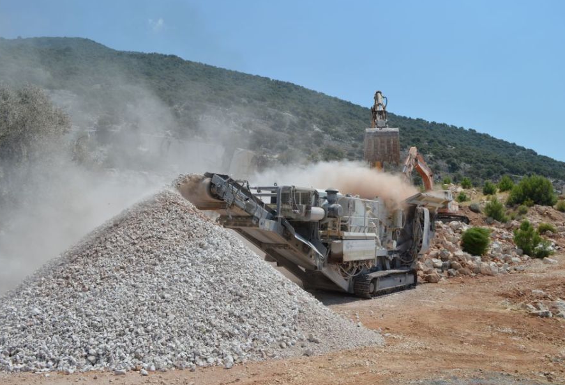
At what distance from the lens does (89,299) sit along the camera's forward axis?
19.6 feet

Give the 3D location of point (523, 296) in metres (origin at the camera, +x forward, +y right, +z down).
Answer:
(12.01, 5.82, 2.51)

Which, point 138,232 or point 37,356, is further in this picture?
point 138,232

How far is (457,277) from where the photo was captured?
15.6 metres

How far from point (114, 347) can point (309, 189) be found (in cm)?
582

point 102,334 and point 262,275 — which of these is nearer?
point 102,334

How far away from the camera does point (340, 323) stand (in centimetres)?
716

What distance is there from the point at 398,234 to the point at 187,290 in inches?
342

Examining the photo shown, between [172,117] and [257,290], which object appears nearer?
[257,290]

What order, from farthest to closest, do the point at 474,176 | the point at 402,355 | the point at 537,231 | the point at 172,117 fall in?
the point at 474,176 → the point at 172,117 → the point at 537,231 → the point at 402,355

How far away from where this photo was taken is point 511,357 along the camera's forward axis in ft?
22.2

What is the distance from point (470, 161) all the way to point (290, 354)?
170 ft

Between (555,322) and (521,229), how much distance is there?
1407 centimetres

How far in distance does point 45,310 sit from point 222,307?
210cm

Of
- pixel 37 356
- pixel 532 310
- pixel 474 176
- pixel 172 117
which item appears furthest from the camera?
pixel 474 176

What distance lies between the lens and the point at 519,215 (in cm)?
2713

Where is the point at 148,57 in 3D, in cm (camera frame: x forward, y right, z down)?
(5528, -1503, -1514)

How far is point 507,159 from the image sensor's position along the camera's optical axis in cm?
5800

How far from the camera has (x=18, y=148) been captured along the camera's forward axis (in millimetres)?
14245

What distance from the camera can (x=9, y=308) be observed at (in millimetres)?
6086

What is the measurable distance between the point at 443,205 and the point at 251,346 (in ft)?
39.0

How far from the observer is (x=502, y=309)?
10.8 meters

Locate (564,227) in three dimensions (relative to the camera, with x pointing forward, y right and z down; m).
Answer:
(24.94, 14.15, 1.78)
